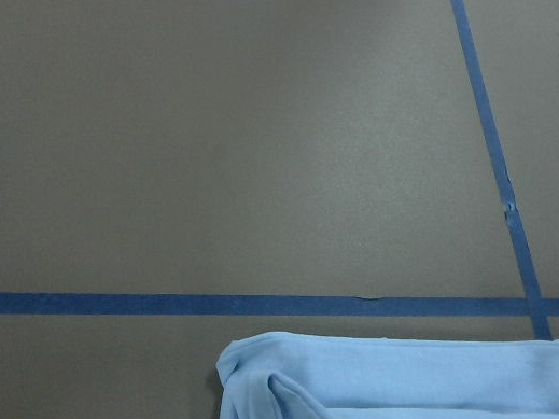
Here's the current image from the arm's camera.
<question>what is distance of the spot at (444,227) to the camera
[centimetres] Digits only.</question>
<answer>28.9</answer>
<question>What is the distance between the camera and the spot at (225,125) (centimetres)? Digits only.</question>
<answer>29.4</answer>
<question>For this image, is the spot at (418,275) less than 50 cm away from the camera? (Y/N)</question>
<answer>Y</answer>
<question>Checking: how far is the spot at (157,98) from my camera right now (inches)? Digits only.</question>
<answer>11.6</answer>
